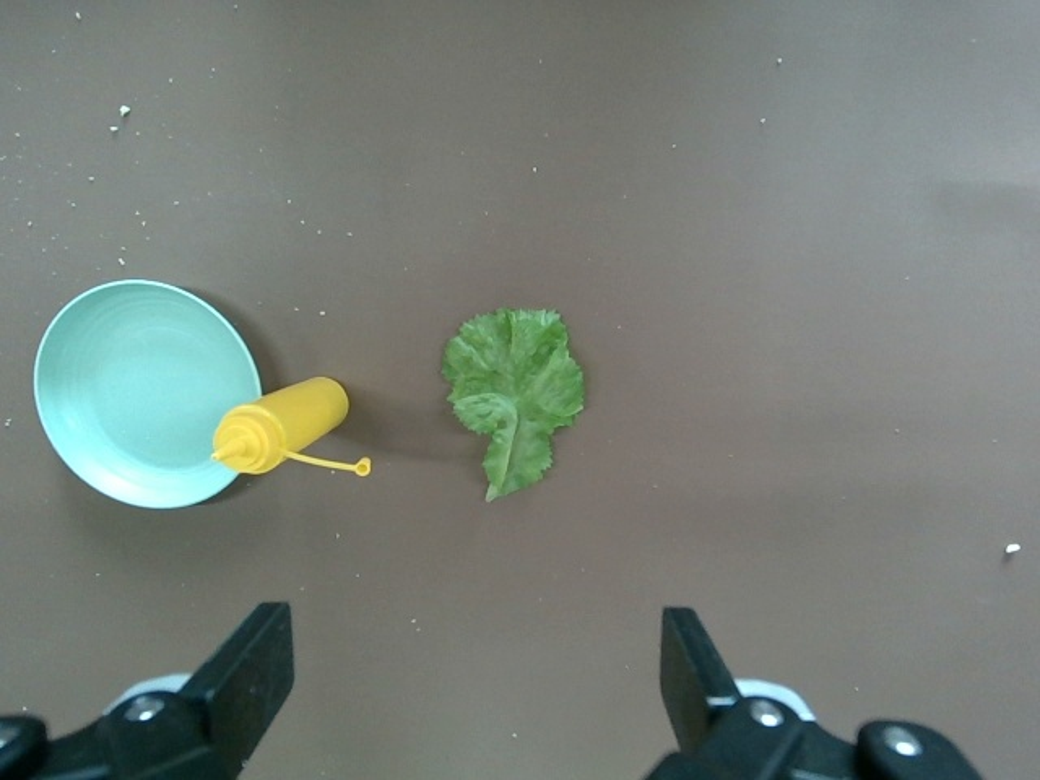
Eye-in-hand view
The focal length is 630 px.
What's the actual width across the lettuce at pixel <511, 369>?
about 108 mm
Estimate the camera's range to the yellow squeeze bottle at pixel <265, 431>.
about 406 mm
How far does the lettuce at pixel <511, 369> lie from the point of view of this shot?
about 535 mm
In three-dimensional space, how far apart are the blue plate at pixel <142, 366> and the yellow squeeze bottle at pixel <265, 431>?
about 227 mm
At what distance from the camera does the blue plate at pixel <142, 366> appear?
about 549 mm
